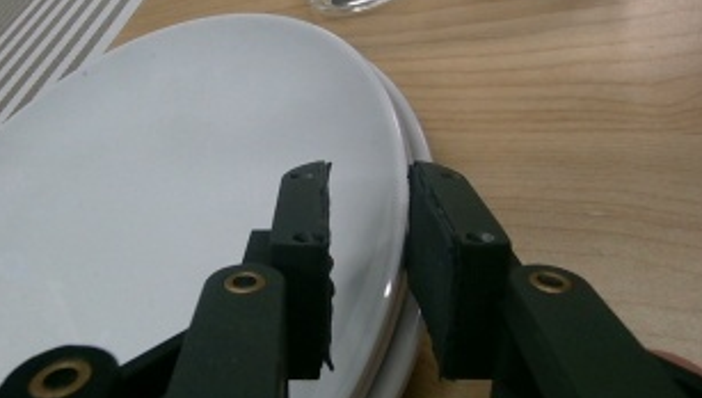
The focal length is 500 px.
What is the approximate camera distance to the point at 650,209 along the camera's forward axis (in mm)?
126

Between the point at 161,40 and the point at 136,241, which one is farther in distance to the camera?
the point at 161,40

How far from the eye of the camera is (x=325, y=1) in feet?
0.70

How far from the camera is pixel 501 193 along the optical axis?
142mm

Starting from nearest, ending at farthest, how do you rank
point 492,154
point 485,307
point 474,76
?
point 485,307 < point 492,154 < point 474,76

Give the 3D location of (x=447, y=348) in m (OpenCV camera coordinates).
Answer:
(0.015, 0.023, 0.079)

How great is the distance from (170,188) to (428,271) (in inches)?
4.82

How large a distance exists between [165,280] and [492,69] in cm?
12.8

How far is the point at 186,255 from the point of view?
15.9 centimetres

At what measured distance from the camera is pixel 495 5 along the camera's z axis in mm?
187

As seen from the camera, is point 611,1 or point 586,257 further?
point 611,1

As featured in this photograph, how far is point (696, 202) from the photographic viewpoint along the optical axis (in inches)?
4.84

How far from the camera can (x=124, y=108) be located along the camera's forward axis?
0.20 meters

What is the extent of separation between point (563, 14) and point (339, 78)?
0.08 m

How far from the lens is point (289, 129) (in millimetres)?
164

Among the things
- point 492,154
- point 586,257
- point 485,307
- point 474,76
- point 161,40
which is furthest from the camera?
point 161,40

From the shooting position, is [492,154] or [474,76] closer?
[492,154]

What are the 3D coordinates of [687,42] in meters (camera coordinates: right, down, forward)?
(0.099, -0.047, 0.149)

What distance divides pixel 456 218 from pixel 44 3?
0.42 meters

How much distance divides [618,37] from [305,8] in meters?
0.14

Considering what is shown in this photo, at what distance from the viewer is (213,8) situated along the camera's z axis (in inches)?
10.53

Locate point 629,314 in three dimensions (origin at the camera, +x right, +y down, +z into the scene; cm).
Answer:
(6.2, 2.6, 11.4)

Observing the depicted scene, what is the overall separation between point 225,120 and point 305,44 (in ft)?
0.13
